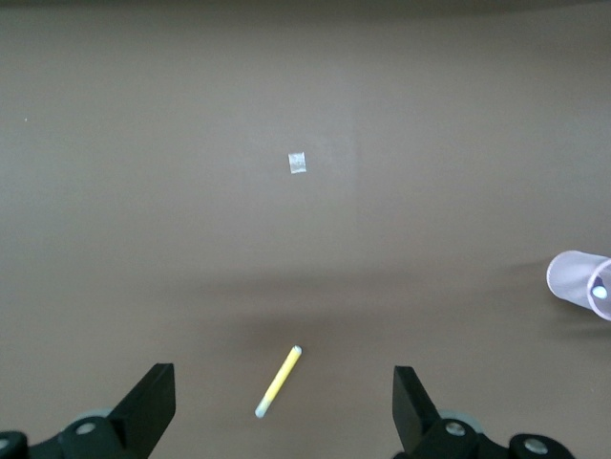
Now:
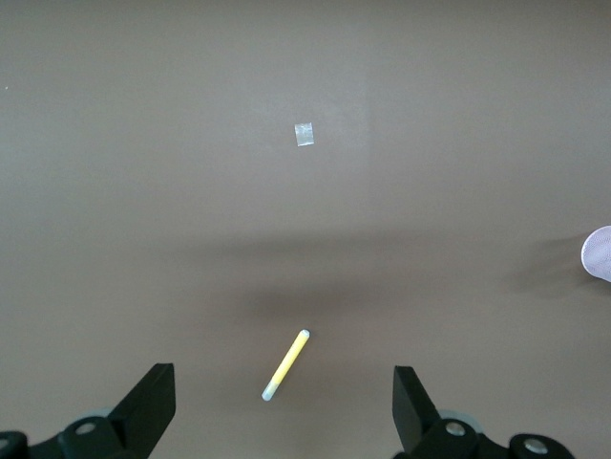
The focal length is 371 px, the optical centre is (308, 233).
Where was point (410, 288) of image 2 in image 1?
[397, 305]
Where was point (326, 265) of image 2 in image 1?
[317, 283]
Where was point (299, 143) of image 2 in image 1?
[292, 171]
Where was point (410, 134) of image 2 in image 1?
[393, 163]
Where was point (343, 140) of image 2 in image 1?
[332, 168]
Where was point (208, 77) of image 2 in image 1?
[210, 111]
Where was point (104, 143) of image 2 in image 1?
[112, 169]
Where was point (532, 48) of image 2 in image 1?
[499, 89]
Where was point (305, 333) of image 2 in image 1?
[297, 349]
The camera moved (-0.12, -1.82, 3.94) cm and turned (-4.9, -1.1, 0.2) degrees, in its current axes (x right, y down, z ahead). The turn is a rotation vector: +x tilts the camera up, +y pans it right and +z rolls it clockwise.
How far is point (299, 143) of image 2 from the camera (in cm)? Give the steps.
Match in image 1: (292, 171)
Lens distortion: small
With the camera's turn undone = (292, 171) rotated by (4.9, 1.1, -0.2) degrees = (299, 138)
Parallax in y = 138 - 143 = -5 px, too small to triangulate
Depth by eye: about 52.8 cm
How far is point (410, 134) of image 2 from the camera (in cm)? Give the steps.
Match in image 1: (393, 163)
Lens distortion: small
With the camera's turn undone = (393, 163) rotated by (4.9, 1.1, -0.2) degrees = (402, 129)
Parallax in x = 402 - 410 = -8 px, too small to triangulate
Depth by eye: about 52.5 cm
